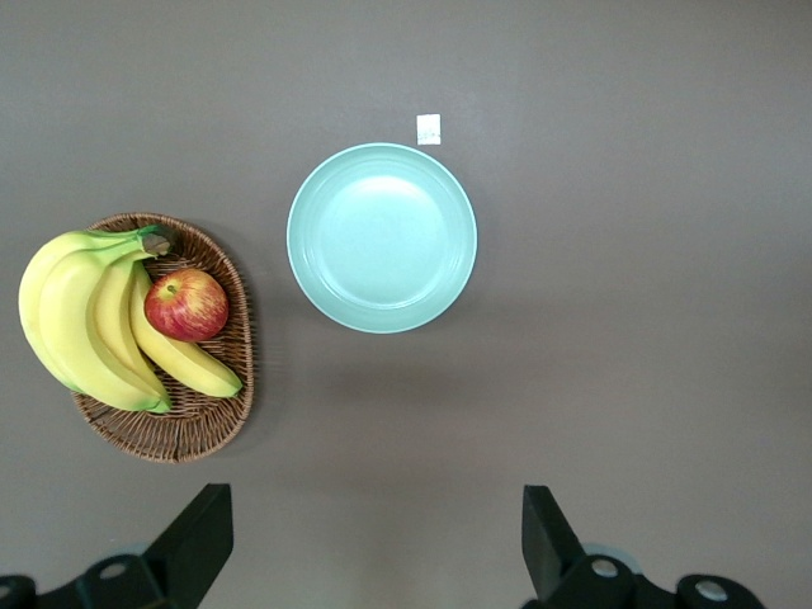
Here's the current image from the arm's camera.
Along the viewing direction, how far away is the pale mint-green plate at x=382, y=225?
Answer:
526 mm
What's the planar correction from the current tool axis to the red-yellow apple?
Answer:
left by 206 mm, up by 41 mm
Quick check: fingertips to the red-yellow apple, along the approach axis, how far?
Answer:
314 mm
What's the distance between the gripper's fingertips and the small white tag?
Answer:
433 mm
